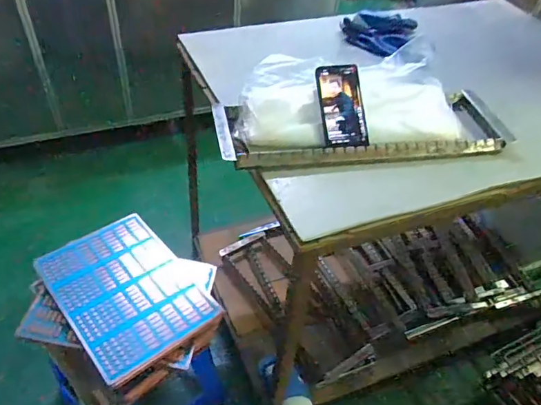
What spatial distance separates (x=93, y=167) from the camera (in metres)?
1.776

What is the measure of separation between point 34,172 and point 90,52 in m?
0.528

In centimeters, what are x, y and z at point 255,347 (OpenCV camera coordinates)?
(-4.5, 42.8, 129.3)

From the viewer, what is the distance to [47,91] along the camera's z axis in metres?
1.754

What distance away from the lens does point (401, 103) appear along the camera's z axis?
2.991 ft

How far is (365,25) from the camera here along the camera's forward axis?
47.75 inches

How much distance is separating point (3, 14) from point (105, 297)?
125.4 centimetres

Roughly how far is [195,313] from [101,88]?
134.9 centimetres

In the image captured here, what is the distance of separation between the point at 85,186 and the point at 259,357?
3.370 ft

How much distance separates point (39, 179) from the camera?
1.762 m

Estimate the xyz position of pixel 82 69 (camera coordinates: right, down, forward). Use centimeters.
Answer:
(-76.3, -53.5, 180.7)

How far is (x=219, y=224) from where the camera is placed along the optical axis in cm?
164.1

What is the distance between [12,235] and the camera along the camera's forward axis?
1699mm

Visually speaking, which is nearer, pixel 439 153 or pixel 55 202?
pixel 439 153

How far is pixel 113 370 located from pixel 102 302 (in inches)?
6.05

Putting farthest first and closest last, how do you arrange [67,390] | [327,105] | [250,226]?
1. [250,226]
2. [67,390]
3. [327,105]

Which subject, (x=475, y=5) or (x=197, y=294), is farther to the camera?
(x=475, y=5)

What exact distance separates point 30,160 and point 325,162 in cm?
142.9

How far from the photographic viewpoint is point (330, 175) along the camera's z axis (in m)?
0.823

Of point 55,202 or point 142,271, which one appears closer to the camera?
point 142,271

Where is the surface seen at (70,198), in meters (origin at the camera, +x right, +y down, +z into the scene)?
(-0.822, -0.014, 1.795)

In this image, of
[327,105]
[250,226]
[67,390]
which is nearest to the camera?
[327,105]

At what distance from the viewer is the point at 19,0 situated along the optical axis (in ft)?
5.170
